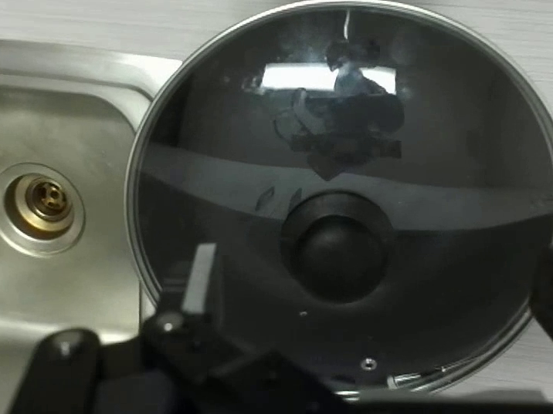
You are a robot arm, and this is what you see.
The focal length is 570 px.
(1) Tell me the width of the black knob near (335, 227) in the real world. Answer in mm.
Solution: Around 55 mm across.
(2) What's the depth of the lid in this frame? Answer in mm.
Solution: That's 299 mm.
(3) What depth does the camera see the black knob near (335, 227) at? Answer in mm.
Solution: 278 mm, roughly.
